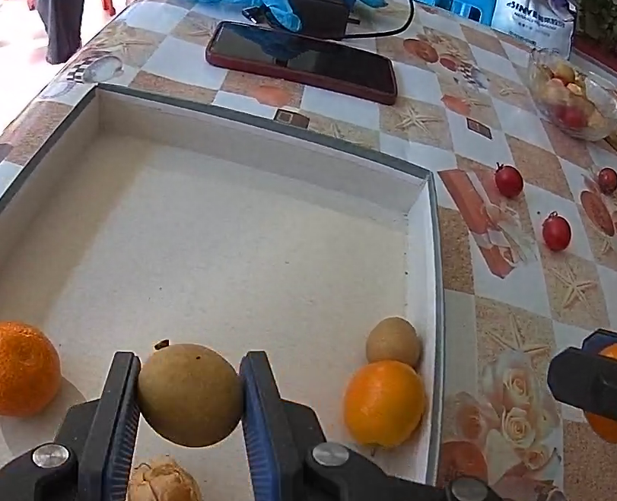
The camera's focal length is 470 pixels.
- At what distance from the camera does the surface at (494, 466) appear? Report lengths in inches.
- approx. 7.9 in
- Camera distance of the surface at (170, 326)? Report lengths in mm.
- approx. 199 mm
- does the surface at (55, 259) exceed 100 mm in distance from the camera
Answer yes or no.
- yes
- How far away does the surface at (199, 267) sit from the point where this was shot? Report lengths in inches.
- approx. 8.8 in
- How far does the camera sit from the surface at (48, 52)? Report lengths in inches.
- approx. 40.1 in
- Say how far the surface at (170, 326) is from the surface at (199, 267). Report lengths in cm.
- approx. 3.6 cm
